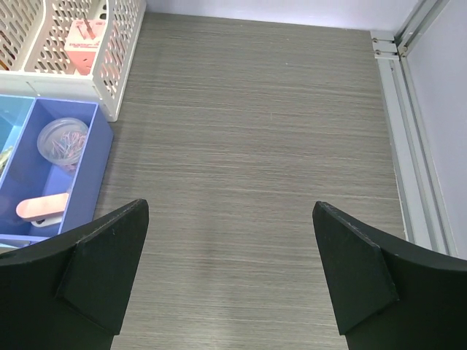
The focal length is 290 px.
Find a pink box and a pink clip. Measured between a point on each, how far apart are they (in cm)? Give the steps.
Pink box: at (82, 40), depth ≈ 38.7 cm
Pink clip: at (43, 209), depth ≈ 31.3 cm
Gap in the image plane ≈ 22.3 cm
Depth gap = 38.7 - 31.3 = 7.4 cm
Total distance = sqrt(gap in the image plane^2 + depth gap^2) = sqrt(22.3^2 + 7.4^2) = 23.5 cm
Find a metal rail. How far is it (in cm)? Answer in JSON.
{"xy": [398, 123], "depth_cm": 45.3}
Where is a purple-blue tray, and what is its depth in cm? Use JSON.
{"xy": [29, 168], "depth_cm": 33.3}
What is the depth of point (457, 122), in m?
0.42
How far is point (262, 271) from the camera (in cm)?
33.8
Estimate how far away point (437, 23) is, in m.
0.47
